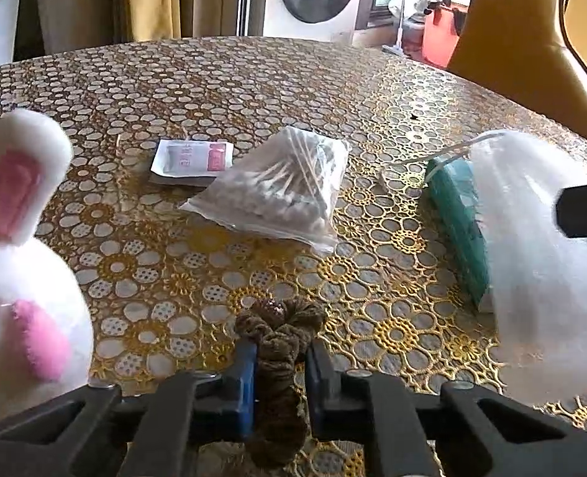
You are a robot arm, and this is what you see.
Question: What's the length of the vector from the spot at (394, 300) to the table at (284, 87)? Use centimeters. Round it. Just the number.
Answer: 25

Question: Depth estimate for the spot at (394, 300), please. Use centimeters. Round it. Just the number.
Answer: 22

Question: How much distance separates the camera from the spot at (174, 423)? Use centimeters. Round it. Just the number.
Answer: 8

